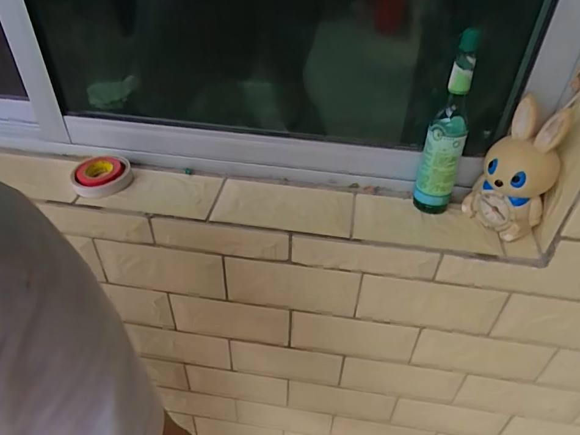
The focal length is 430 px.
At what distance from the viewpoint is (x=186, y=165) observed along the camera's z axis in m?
0.689

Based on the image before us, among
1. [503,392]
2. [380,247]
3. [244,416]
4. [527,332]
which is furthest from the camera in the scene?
[244,416]

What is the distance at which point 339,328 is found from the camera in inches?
27.20

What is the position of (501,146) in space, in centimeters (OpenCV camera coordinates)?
(27.4, -9.2, 55.6)

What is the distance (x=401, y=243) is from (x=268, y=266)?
7.47 inches

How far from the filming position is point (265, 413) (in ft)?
2.953

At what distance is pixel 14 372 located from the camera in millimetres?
202

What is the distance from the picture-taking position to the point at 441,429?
2.738ft

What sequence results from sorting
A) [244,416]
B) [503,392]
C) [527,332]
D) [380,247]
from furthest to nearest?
[244,416] → [503,392] → [527,332] → [380,247]

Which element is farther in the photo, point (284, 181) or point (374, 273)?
point (284, 181)

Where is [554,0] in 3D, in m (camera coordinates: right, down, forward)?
(0.309, -0.253, 0.502)

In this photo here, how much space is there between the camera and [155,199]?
639 millimetres

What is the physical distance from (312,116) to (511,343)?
0.887 metres

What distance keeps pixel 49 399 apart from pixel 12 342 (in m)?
0.055

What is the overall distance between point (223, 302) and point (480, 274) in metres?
0.387

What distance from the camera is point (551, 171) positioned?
52.9 centimetres

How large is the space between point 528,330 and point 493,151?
27.6 cm

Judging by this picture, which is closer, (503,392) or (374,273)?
(374,273)

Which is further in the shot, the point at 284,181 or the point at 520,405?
the point at 520,405

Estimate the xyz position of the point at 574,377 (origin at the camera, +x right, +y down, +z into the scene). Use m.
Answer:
(0.450, 0.253, 0.679)

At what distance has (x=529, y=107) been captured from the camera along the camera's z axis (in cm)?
51.3

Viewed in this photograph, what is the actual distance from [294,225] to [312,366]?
31.4 centimetres

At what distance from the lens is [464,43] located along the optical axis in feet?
1.647
